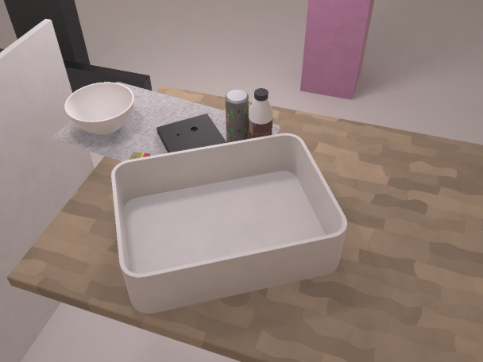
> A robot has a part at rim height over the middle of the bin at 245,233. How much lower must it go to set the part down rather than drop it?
4.0 in
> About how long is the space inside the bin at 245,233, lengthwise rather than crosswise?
15.0 in
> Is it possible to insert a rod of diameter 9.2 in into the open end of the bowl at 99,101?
Nope
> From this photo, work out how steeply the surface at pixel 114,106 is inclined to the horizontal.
50°
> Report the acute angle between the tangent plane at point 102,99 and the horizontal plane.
57°
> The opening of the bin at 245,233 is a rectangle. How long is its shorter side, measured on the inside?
10.8 in
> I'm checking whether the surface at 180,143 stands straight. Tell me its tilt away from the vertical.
90°
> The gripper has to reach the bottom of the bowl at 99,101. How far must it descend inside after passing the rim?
2.8 in
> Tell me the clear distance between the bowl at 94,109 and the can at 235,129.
9.1 in
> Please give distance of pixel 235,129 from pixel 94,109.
15.4 in
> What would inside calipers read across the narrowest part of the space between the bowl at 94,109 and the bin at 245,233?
7.7 in
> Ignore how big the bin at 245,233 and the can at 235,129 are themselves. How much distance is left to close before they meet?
3.9 in
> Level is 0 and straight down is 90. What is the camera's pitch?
44°
